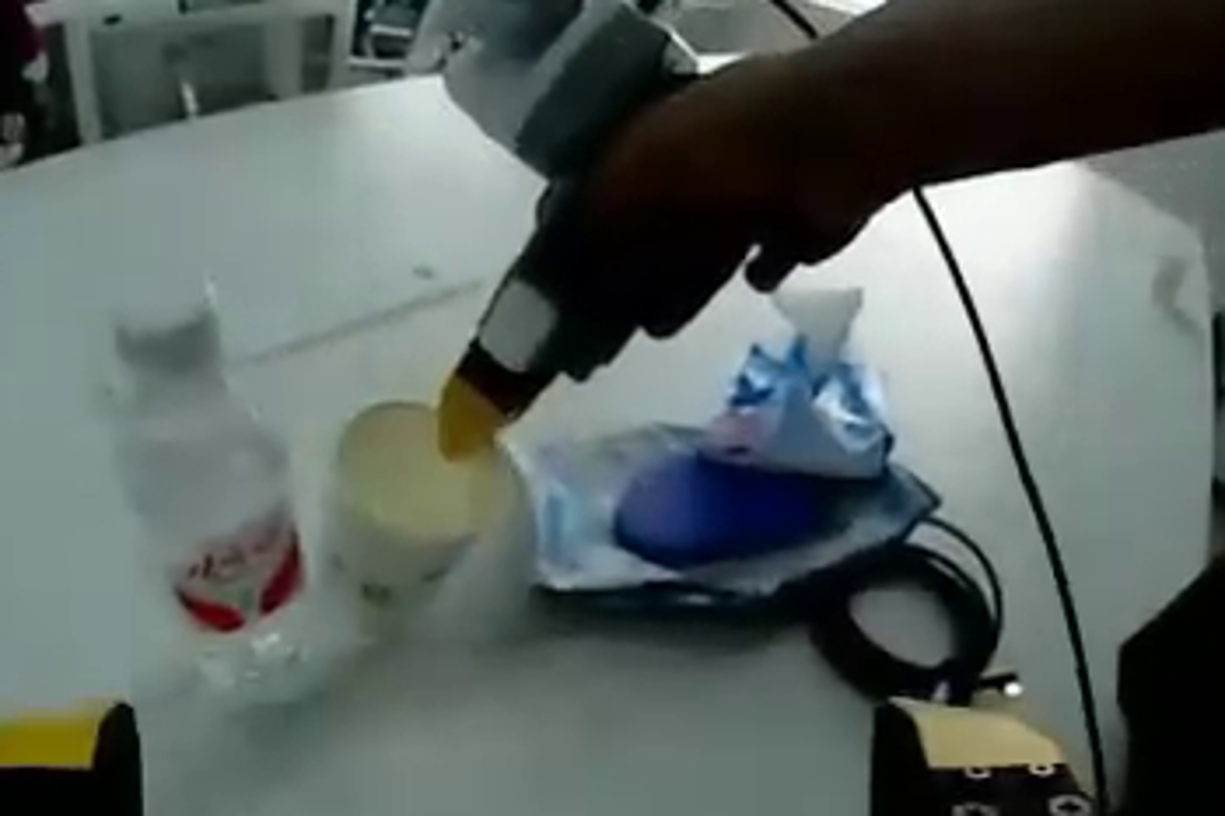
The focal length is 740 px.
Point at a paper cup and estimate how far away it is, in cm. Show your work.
Location: (411, 509)
Edges: (336, 444), (462, 555)
Apparent size = sqrt((462 - 336)^2 + (555 - 444)^2) = 168 px
Actual size: about 5.8 cm
Distance from the camera = focal length * actual size / apparent size = 740 * 5.8 / 168 = 25.5 cm
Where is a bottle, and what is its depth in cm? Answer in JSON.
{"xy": [201, 457], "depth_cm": 18.8}
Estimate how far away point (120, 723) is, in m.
0.088
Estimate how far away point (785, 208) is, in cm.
20.1
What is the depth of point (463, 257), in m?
0.565
